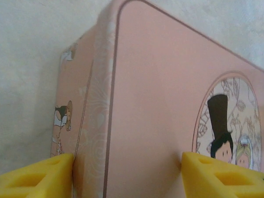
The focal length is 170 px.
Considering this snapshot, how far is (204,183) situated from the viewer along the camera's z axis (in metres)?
0.068

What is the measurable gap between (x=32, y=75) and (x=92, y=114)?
0.076 metres

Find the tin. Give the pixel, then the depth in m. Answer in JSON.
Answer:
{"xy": [156, 101], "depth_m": 0.094}

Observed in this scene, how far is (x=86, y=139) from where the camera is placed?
0.084 metres

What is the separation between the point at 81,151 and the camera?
87 mm

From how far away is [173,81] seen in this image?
0.103m

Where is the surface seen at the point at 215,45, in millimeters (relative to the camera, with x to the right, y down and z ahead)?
(63, -40, 129)

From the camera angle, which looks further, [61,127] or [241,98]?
[241,98]

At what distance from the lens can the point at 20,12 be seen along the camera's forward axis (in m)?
0.121

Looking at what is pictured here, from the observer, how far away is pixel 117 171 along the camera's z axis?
0.257 ft

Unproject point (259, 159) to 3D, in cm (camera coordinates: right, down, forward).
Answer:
(12.2, 5.8, 16.7)

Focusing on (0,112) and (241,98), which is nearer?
(0,112)

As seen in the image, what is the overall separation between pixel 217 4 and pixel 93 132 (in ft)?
1.114

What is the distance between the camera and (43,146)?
0.129 metres

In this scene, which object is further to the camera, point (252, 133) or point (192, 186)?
point (252, 133)

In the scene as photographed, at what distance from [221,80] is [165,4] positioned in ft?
0.462

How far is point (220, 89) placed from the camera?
13.2cm

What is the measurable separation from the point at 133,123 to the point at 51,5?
120 millimetres
